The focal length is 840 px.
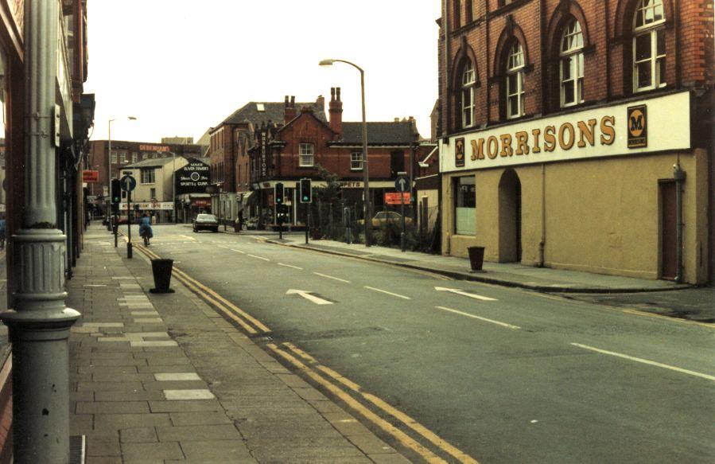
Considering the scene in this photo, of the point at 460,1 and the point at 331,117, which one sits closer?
the point at 460,1

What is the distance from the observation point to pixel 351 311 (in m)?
15.2

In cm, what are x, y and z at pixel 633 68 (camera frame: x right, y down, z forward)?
(730, -433, 2222)

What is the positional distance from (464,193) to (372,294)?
14956mm

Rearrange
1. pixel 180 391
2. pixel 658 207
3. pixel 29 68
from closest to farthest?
pixel 29 68 → pixel 180 391 → pixel 658 207

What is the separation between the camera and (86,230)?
7225 centimetres

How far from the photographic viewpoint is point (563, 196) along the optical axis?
82.8ft

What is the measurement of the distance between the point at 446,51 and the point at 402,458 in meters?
28.7

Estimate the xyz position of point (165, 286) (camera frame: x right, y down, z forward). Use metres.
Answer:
(-4.21, 1.20, 18.44)

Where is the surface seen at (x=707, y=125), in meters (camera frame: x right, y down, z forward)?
(8.20, -2.50, 19.67)

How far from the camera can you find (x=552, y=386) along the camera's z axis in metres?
8.58

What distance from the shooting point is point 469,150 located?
31266 millimetres

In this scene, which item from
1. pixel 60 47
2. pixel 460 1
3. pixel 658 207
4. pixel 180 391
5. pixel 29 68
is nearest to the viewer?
pixel 29 68

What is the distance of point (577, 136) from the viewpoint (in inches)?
961

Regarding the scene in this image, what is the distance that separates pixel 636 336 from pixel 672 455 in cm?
616

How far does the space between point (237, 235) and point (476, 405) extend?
50910 millimetres

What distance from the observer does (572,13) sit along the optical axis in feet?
81.1

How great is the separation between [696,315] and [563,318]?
265 cm

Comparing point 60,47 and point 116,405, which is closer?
point 116,405

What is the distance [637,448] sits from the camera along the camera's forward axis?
6.33 metres

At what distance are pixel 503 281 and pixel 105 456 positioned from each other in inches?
643

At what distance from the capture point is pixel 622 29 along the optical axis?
73.2ft

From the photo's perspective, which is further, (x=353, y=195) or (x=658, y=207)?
(x=353, y=195)
